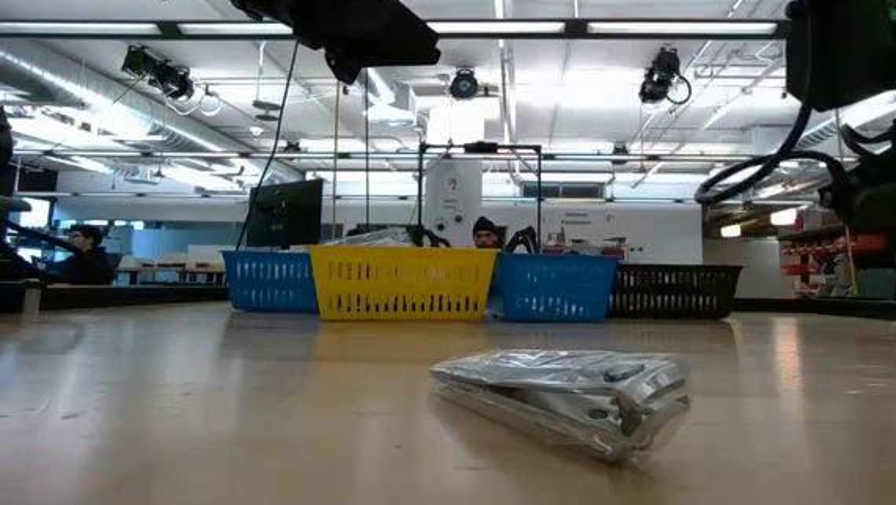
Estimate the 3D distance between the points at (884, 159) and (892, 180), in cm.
1.6
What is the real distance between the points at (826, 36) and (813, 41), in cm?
0.8
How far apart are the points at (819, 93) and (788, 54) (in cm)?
3.3
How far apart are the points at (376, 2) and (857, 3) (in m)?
0.284
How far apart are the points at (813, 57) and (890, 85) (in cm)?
4.2
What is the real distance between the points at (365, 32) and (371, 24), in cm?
0.7
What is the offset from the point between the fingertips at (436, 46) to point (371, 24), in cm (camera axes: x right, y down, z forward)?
-3.9, -0.4, -3.1
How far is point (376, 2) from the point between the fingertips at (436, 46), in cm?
5.0
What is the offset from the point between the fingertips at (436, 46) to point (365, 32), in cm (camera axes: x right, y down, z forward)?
-4.4, 0.0, -2.8
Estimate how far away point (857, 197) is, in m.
0.331
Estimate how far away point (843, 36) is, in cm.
27.4
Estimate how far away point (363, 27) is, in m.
0.342
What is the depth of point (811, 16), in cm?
29.2
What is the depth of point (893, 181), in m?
0.325
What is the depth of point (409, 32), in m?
0.352
